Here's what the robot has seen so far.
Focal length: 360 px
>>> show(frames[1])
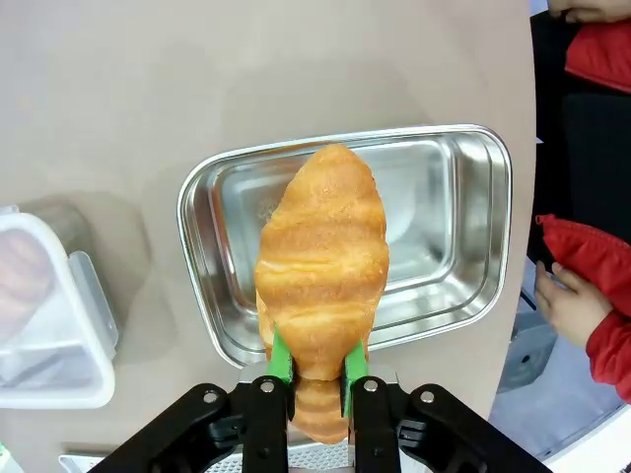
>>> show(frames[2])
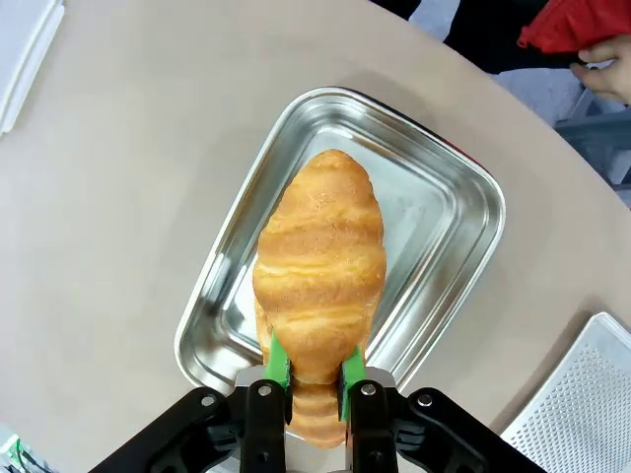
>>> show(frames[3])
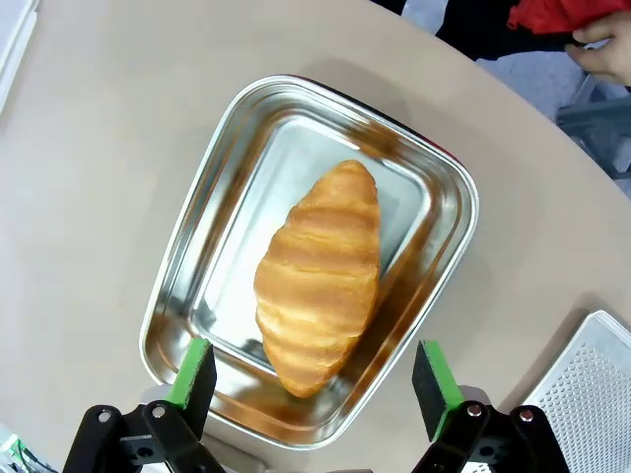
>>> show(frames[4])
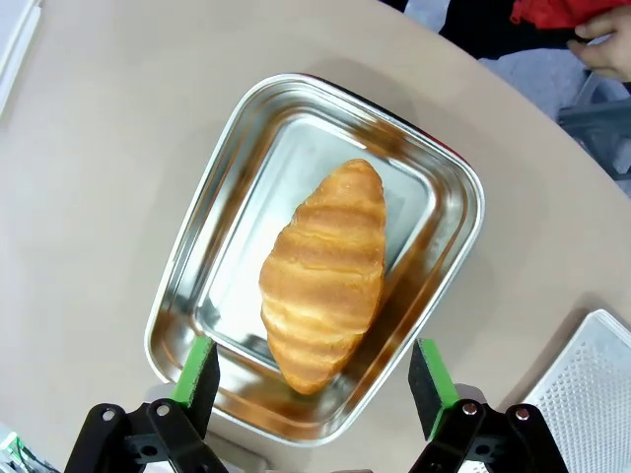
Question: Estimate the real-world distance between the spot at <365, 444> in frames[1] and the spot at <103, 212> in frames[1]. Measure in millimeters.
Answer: Looks like 210 mm.

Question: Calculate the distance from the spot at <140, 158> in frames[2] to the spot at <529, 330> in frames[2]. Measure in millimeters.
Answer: About 313 mm.

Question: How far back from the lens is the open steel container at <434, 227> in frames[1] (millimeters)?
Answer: That's 245 mm.

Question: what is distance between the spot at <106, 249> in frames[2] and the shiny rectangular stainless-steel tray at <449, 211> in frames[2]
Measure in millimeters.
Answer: That's roughly 245 mm.

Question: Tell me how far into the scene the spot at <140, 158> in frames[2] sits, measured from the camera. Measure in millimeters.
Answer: That's 224 mm.

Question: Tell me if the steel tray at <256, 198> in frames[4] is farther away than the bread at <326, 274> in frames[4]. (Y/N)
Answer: Y

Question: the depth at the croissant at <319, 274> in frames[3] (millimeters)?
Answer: 177 mm, roughly.

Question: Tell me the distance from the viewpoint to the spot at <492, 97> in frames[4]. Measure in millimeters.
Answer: 189 mm.

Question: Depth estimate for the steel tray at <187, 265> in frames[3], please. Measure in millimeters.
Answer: Estimated at 195 mm.

